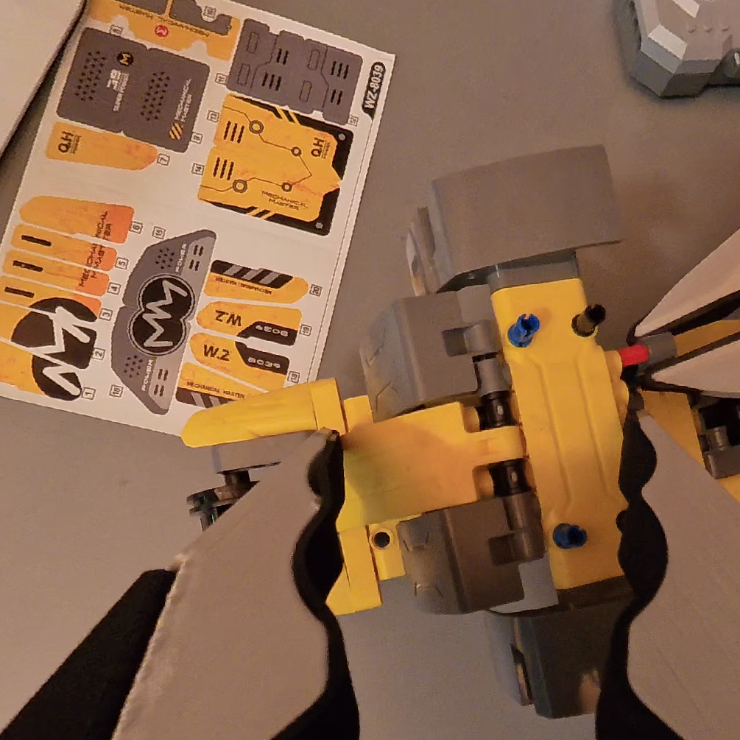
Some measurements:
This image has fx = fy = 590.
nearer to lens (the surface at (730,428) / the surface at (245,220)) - the surface at (730,428)
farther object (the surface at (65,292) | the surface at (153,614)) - the surface at (65,292)
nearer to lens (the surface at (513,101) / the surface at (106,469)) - the surface at (106,469)
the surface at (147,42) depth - 30.9cm
